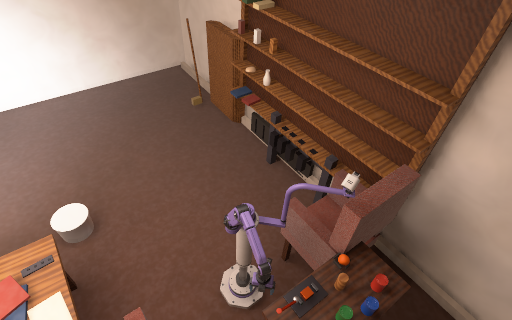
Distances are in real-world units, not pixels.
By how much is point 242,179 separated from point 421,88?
2082 millimetres

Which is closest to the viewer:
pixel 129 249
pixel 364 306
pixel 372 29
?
pixel 364 306

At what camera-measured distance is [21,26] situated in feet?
12.049

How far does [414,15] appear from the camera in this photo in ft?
5.955

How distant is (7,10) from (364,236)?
449.5cm

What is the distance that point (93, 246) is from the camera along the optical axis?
274.6 cm

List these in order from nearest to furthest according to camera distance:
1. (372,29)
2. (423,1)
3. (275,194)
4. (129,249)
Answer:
(423,1), (372,29), (129,249), (275,194)

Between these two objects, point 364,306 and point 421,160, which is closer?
point 364,306

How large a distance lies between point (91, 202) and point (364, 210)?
2.688 metres

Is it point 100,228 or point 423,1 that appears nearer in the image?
point 423,1

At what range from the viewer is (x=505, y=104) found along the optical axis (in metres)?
1.692

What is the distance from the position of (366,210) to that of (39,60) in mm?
4457

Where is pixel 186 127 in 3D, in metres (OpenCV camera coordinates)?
(-0.925, -0.433, 4.034)

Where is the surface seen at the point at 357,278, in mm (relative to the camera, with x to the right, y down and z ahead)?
(604, 705, 1803)

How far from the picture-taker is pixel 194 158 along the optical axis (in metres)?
3.622

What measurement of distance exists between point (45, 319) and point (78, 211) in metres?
1.183

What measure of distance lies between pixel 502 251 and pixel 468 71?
4.110ft

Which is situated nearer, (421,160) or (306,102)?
(421,160)

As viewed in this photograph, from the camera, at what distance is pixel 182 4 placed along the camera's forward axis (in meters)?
4.436

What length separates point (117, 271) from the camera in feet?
8.505

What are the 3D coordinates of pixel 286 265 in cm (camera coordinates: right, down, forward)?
(27.3, 94.4, 271.0)

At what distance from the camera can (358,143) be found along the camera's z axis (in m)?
2.496

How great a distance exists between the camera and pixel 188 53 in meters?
4.938
